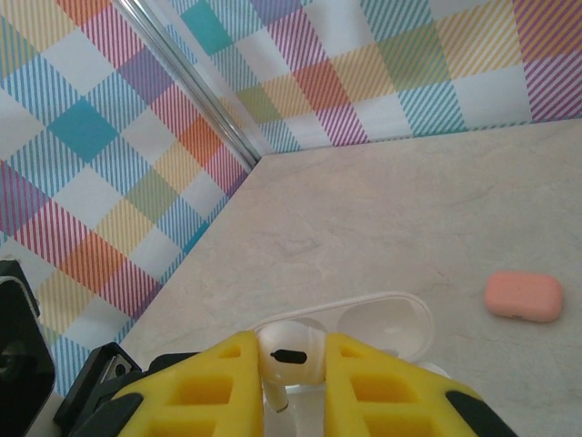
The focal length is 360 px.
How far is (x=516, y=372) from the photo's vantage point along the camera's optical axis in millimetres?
300

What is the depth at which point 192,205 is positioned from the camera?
2.690ft

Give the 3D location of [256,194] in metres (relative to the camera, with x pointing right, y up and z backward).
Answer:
(-0.063, 0.054, -0.760)

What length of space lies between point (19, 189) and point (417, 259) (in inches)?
24.84

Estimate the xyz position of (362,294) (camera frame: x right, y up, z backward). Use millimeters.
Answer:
(93, -92, -441)

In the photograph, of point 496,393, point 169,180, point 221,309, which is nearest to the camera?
point 496,393

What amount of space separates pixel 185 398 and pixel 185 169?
778 millimetres

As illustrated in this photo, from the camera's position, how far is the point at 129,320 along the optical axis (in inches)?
28.56

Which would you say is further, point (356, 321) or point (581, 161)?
point (581, 161)

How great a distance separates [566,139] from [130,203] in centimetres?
72.0

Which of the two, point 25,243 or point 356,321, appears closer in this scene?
point 356,321

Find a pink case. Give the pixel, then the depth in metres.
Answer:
[523,296], 0.319 metres

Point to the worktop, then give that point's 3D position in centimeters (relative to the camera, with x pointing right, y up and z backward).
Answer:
(382, 209), at (14.0, 1.5, -52.3)

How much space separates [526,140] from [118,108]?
69.3 centimetres

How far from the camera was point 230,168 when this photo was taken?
2.930 feet

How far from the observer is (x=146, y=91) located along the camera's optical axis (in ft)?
2.41

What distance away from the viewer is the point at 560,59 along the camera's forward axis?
425 millimetres

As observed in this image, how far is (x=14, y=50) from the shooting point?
22.73 inches

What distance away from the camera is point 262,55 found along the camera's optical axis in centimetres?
65.7
